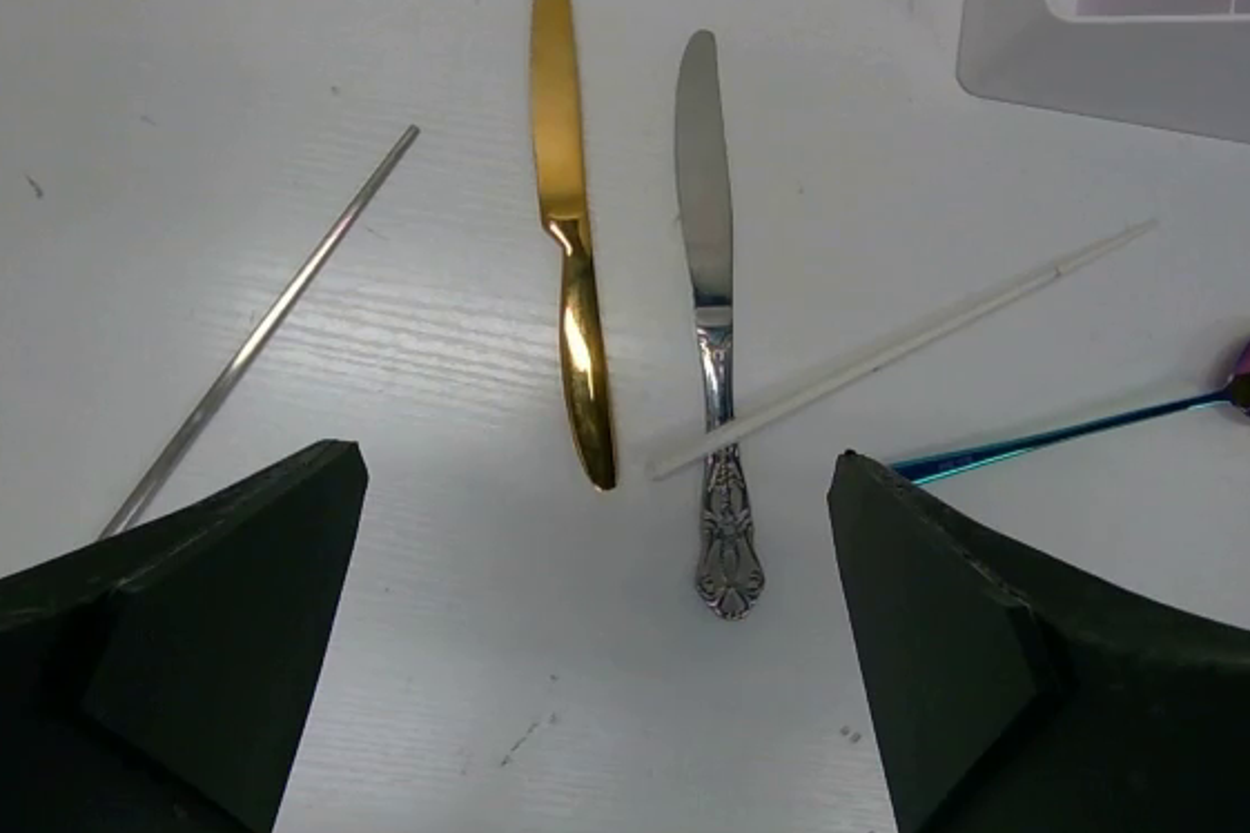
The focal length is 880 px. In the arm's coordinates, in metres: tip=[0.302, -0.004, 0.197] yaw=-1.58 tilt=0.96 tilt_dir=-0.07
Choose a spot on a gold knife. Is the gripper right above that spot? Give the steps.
Gold knife: pixel (553, 38)
Where the gripper would land: (571, 452)
Offset right in the picture ≈ -0.009 m
Offset up in the picture ≈ 0.159 m
Picture right, in the arm's axes = (cos(yaw), sin(yaw)) = (cos(-1.58), sin(-1.58)) = (-0.009, -1.000)
Picture up, in the arm's axes = (-sin(yaw), cos(yaw)) = (1.000, -0.009)
Move = offset right × picture right + offset up × picture up = -0.009 × (-0.009, -1.000) + 0.159 × (1.000, -0.009) = (0.159, 0.008) m
Goal = tip + move = (0.302, -0.004) + (0.159, 0.008) = (0.461, 0.004) m
Length of the move = √(0.159² + 0.008²) = 0.159 m
Lined up (within 0.02 m)? 0.159 ≥ 0.02, so no
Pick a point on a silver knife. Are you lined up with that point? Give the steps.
Silver knife: pixel (727, 575)
Where the gripper would land: (571, 452)
Offset right in the picture ≈ 0.059 m
Offset up in the picture ≈ -0.047 m
Picture right, in the arm's axes = (cos(yaw), sin(yaw)) = (cos(-1.58), sin(-1.58)) = (-0.009, -1.000)
Picture up, in the arm's axes = (-sin(yaw), cos(yaw)) = (1.000, -0.009)
Move = offset right × picture right + offset up × picture up = 0.059 × (-0.009, -1.000) + (-0.047) × (1.000, -0.009) = (-0.048, -0.059) m
Goal = tip + move = (0.302, -0.004) + (-0.048, -0.059) = (0.254, -0.063) m
Length of the move = √((-0.048)² + (-0.059)²) = 0.076 m
Lined up (within 0.02 m)? 0.076 ≥ 0.02, so no
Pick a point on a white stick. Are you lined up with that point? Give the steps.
White stick: pixel (965, 312)
Where the gripper would land: (571, 452)
Offset right in the picture ≈ 0.155 m
Offset up in the picture ≈ 0.055 m
Picture right, in the arm's axes = (cos(yaw), sin(yaw)) = (cos(-1.58), sin(-1.58)) = (-0.009, -1.000)
Picture up, in the arm's axes = (-sin(yaw), cos(yaw)) = (1.000, -0.009)
Move = offset right × picture right + offset up × picture up = 0.155 × (-0.009, -1.000) + 0.055 × (1.000, -0.009) = (0.054, -0.155) m
Goal = tip + move = (0.302, -0.004) + (0.054, -0.155) = (0.356, -0.159) m
Length of the move = √(0.054² + (-0.155)²) = 0.164 m
Lined up (within 0.02 m)? 0.164 ≥ 0.02, so no
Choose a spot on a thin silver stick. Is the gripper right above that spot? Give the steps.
Thin silver stick: pixel (177, 446)
Where the gripper would land: (571, 452)
Offset right in the picture ≈ -0.148 m
Offset up in the picture ≈ 0.002 m
Picture right, in the arm's axes = (cos(yaw), sin(yaw)) = (cos(-1.58), sin(-1.58)) = (-0.009, -1.000)
Picture up, in the arm's axes = (-sin(yaw), cos(yaw)) = (1.000, -0.009)
Move = offset right × picture right + offset up × picture up = -0.148 × (-0.009, -1.000) + 0.002 × (1.000, -0.009) = (0.003, 0.148) m
Goal = tip + move = (0.302, -0.004) + (0.003, 0.148) = (0.305, 0.144) m
Length of the move = √(0.003² + 0.148²) = 0.148 m
Lined up (within 0.02 m)? 0.148 ≥ 0.02, so no
